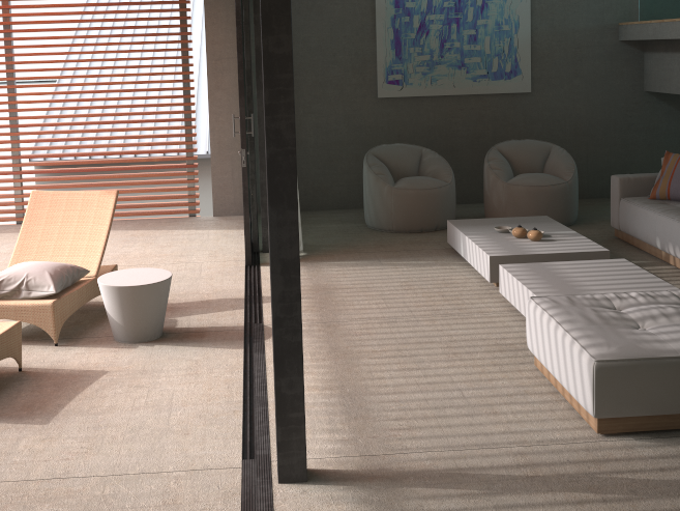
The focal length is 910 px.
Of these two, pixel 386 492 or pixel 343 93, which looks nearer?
pixel 386 492

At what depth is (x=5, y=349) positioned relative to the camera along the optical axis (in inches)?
204

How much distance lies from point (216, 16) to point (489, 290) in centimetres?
468

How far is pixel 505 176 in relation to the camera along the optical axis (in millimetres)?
9017

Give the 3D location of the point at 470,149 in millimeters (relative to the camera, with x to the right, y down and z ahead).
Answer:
(1461, -1184, 10235)

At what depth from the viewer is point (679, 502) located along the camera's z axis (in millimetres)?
3739

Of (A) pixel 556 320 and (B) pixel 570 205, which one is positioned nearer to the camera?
(A) pixel 556 320

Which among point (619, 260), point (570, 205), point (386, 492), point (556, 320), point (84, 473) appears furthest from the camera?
point (570, 205)

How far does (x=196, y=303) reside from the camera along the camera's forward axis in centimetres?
672

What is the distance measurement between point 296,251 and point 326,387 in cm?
145

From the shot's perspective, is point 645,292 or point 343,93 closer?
point 645,292

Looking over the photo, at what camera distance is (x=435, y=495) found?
12.5 ft

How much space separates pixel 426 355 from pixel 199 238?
4.05 m

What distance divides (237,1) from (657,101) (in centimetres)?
541

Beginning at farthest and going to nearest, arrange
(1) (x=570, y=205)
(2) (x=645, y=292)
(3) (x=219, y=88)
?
(3) (x=219, y=88)
(1) (x=570, y=205)
(2) (x=645, y=292)

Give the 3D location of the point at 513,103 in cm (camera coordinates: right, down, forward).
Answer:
(194, -170, 1017)

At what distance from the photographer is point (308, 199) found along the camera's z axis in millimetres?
10178

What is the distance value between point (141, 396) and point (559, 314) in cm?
224

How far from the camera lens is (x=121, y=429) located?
456cm

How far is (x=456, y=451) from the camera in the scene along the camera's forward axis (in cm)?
421

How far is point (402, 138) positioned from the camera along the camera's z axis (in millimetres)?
10135

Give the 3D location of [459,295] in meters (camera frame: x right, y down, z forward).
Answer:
(0.85, 0.28, 6.67)

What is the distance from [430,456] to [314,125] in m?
6.31
